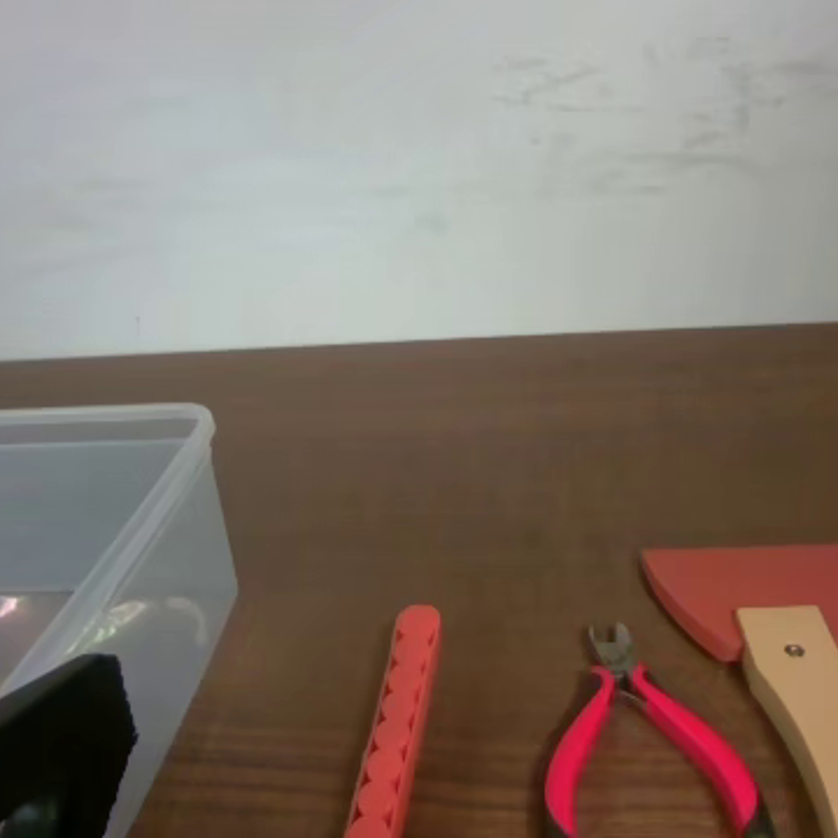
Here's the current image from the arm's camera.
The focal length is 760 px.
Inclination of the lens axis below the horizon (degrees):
28 deg
